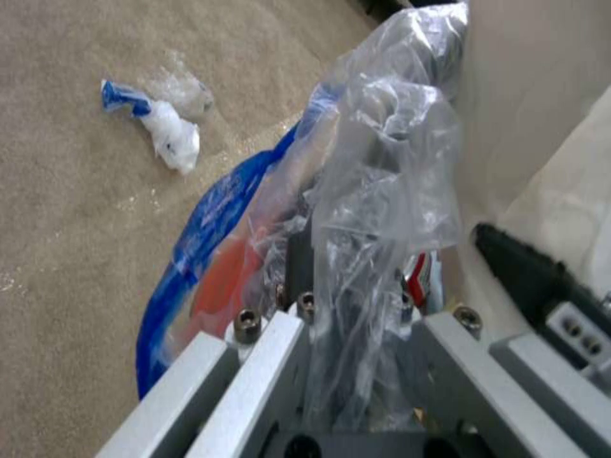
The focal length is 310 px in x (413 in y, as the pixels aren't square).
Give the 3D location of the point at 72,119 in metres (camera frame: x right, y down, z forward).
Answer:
(-0.364, -0.127, 0.487)

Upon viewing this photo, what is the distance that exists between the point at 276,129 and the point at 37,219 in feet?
1.628

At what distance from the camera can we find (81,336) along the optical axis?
0.356 m

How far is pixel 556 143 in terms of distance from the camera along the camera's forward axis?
0.155 m

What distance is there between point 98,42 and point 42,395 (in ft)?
1.646

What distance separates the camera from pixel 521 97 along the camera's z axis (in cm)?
14.8

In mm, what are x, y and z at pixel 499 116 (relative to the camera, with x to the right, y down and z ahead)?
(98, -41, 154)

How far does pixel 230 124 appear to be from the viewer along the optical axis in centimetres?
68.6

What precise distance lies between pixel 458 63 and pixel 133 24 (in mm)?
753

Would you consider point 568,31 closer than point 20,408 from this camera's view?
Yes

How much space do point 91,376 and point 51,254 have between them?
129 mm

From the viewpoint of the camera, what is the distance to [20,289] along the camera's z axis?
1.140ft

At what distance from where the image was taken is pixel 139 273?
427 millimetres

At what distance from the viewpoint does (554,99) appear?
14.5 centimetres

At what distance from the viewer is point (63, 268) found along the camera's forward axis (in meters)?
0.380

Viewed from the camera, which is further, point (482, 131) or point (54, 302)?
point (54, 302)

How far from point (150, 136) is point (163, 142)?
0.195 feet

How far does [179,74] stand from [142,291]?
16.28 inches

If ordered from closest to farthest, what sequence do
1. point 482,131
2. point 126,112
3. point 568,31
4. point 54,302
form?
point 568,31 < point 482,131 < point 54,302 < point 126,112

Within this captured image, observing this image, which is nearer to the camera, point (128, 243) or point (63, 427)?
point (63, 427)

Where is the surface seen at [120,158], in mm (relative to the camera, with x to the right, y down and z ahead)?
(-293, -82, 498)

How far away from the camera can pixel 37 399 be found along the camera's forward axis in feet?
1.022

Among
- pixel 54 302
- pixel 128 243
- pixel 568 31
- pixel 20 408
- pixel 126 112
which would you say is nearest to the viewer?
pixel 568 31
